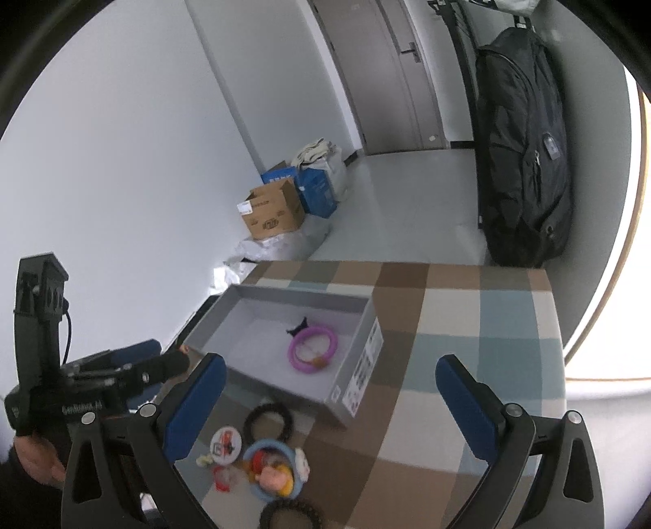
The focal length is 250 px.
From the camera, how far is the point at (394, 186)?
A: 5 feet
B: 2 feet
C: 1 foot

A

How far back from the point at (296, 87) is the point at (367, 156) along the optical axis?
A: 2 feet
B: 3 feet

B

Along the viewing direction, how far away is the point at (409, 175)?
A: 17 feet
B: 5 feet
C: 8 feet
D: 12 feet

B

